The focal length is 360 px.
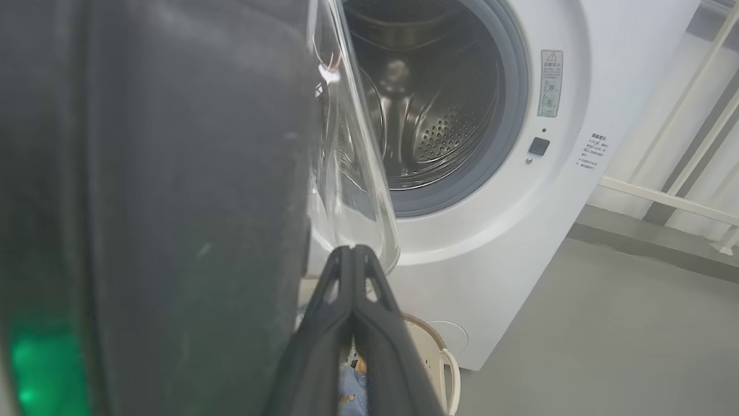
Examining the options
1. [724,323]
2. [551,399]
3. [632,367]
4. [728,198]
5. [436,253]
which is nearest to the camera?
[436,253]

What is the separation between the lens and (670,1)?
371mm

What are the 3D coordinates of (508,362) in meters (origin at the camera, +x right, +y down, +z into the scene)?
(0.280, 0.311, 0.730)

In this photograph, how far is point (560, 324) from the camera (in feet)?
2.879

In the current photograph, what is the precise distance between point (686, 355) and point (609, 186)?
0.621 meters

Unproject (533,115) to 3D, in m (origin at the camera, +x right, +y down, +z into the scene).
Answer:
(0.210, -0.118, 0.452)

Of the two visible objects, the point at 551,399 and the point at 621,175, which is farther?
the point at 621,175

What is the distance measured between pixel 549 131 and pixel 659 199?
48.05 inches

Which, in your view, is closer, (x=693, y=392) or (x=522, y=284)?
(x=522, y=284)

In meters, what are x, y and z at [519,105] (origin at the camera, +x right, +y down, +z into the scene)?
(0.190, -0.129, 0.446)

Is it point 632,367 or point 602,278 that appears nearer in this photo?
point 632,367

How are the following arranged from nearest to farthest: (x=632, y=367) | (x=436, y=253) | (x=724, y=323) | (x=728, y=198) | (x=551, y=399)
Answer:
(x=436, y=253), (x=551, y=399), (x=632, y=367), (x=724, y=323), (x=728, y=198)

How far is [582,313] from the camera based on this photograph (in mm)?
944

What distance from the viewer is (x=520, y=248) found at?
531 mm

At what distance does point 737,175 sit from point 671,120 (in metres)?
0.341

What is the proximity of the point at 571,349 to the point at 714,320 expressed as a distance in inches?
25.59

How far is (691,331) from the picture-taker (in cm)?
98.9

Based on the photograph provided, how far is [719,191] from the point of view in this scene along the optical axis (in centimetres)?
127.7

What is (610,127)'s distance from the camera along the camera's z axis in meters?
0.439

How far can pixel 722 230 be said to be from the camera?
4.541 ft

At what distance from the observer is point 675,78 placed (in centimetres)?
114.7

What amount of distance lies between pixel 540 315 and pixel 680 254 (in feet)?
2.804

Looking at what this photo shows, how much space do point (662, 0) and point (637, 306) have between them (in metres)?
0.951
